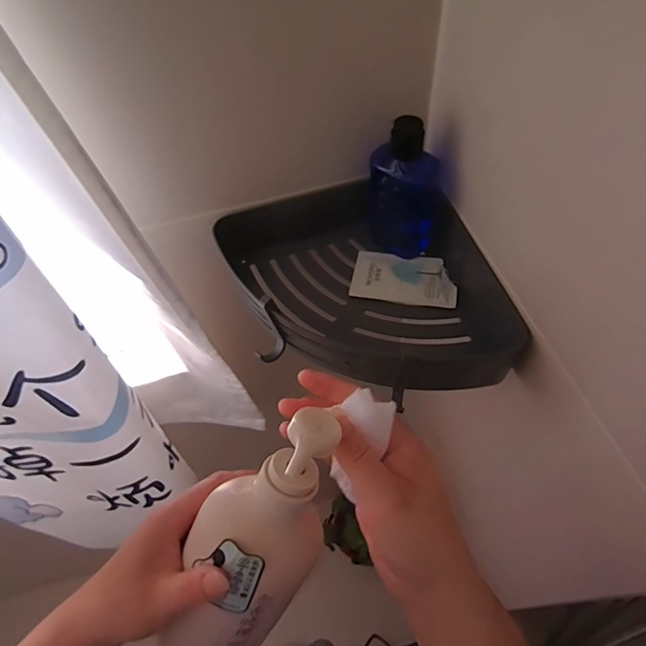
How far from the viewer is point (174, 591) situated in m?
0.26

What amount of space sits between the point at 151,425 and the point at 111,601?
8.38 inches

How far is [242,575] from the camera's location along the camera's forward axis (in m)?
0.25

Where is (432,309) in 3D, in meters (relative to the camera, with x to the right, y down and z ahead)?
(0.102, -0.012, 0.404)

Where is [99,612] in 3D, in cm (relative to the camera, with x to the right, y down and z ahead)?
(-14.0, 18.2, 27.1)

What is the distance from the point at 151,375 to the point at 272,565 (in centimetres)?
42.0

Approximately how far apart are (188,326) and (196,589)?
0.26m

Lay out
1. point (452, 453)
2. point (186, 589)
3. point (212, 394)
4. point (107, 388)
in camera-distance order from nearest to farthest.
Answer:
point (186, 589) < point (107, 388) < point (452, 453) < point (212, 394)

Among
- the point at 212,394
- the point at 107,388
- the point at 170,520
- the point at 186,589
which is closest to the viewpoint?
the point at 186,589

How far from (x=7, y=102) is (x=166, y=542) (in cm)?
28.9

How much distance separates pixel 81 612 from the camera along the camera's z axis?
0.897 ft

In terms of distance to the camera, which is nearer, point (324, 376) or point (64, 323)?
point (324, 376)

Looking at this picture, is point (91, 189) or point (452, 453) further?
point (452, 453)

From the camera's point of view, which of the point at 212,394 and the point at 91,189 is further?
the point at 212,394

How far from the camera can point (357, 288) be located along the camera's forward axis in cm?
42.3

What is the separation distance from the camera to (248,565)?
9.79 inches

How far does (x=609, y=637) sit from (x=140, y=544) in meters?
0.82

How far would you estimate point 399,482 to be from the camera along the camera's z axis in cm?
23.7

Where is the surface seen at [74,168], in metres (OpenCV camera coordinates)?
(-0.168, -0.105, 0.304)

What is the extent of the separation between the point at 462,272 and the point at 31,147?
348 mm

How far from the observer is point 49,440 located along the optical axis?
0.40 m

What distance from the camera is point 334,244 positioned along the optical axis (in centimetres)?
46.7

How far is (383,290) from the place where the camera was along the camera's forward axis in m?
0.42
